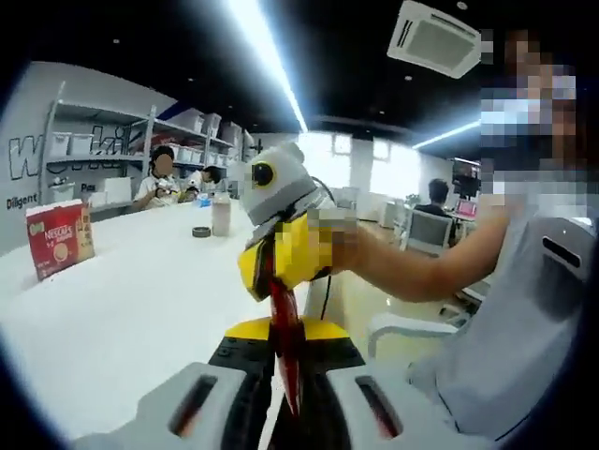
The estimated depth of the thin red coffee pouch at (284, 328) from the camera is 9 cm.
From where the picture was taken, the tall cup at (221, 215) is about 72 cm away.
The spot at pixel (205, 146) and the spot at pixel (357, 82) differ in depth, and the closer of them is the spot at pixel (357, 82).
The photo places the spot at pixel (456, 164) at a depth of 183 cm.
When the spot at pixel (266, 107) and the spot at pixel (142, 256) are compared by distance to the camera, the closer is the spot at pixel (142, 256).
The camera is separated from the spot at pixel (247, 86) by 268 cm.
